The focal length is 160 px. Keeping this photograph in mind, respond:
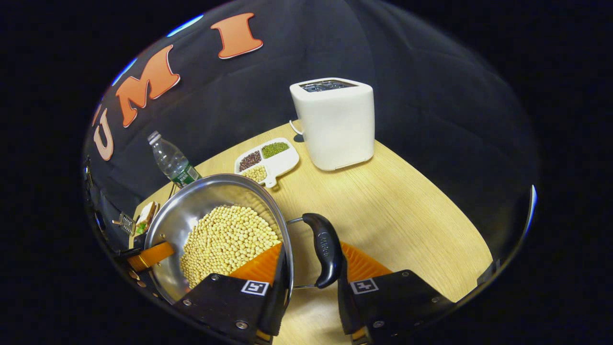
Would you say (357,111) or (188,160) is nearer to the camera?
(357,111)

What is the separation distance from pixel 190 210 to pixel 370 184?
1.053 feet

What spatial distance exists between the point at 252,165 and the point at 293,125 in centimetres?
22.1

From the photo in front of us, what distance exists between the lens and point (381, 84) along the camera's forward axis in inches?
18.52

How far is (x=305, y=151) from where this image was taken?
0.357 m

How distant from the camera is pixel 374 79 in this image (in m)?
0.480

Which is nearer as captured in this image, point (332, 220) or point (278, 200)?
point (332, 220)

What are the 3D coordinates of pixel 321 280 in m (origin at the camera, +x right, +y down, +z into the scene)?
(0.010, 0.086, 0.088)

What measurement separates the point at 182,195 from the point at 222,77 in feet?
1.549

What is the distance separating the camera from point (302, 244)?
194mm

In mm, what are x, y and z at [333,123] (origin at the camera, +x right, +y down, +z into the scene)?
(37, -87, 212)

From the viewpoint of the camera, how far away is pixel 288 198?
0.871 feet

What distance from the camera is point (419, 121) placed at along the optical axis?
0.447 meters

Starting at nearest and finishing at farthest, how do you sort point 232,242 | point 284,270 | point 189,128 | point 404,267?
point 284,270 < point 404,267 < point 232,242 < point 189,128

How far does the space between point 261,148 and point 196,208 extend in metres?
0.245

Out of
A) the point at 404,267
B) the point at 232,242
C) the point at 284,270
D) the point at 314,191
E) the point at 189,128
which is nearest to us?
the point at 284,270

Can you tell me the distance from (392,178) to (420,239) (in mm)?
131

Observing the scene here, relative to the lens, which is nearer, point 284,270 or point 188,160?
point 284,270

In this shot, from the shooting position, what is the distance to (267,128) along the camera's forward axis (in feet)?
1.918

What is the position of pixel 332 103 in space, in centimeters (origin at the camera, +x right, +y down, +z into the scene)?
(3.4, -11.3, 18.8)

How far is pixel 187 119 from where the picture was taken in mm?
400

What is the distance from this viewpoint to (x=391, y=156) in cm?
28.2

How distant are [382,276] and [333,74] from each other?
68.0cm
